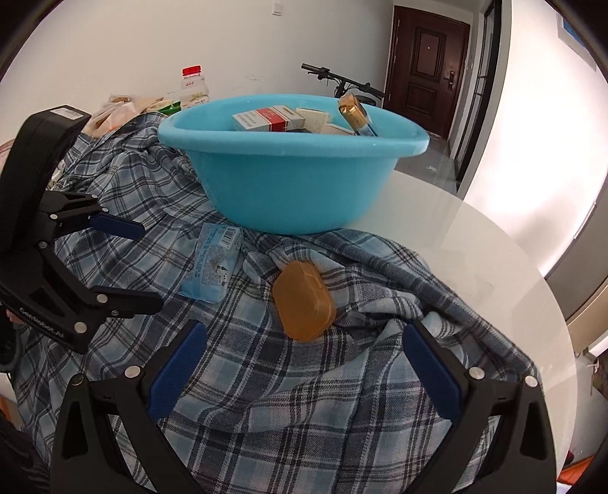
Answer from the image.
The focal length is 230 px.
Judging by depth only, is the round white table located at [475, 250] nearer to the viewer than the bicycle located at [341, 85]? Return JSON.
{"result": true}

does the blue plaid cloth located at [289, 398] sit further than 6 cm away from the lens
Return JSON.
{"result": true}

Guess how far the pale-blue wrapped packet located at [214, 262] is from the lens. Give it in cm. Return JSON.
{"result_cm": 19.5}

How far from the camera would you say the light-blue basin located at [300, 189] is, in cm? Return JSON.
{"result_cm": 17.9}

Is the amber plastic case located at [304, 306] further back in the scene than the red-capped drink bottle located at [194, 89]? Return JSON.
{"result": false}

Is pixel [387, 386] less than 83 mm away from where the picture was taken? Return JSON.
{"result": false}

